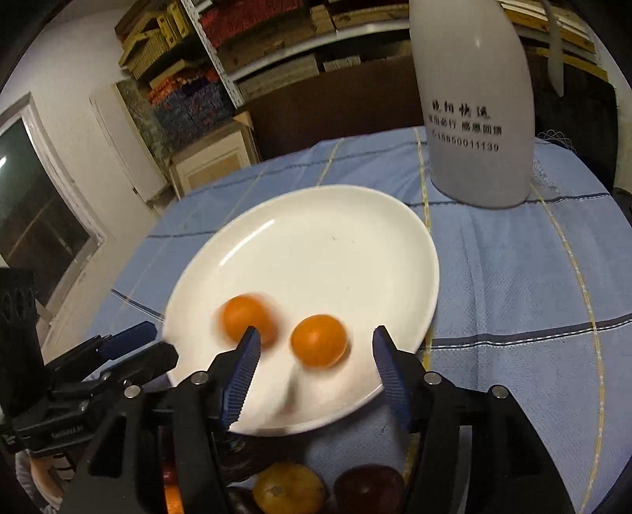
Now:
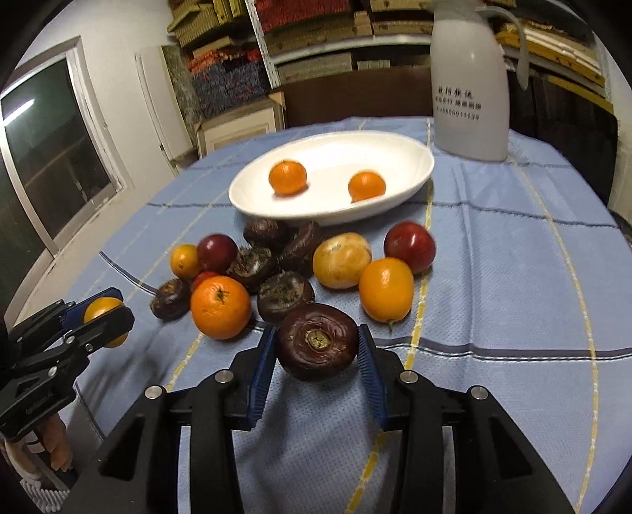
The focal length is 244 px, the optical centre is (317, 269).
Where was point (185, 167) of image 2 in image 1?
[164, 205]
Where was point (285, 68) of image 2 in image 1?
[246, 84]
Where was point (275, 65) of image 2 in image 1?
[235, 82]
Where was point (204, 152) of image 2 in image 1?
[180, 189]
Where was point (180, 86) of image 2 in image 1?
[143, 121]
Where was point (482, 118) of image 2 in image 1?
[502, 147]
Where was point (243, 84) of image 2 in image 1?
[206, 108]
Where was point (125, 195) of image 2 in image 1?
[108, 247]
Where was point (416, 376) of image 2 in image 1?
on the gripper
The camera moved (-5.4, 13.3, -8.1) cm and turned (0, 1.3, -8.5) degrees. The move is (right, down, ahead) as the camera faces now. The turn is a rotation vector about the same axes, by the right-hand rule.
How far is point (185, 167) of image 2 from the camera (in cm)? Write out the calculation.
Same point in image 1: (164, 205)
Lens distortion: too large to triangulate
Depth ≈ 131.6 cm
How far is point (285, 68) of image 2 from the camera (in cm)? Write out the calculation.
Same point in image 1: (246, 84)
Lens distortion: too large to triangulate
Depth ≈ 93.9 cm
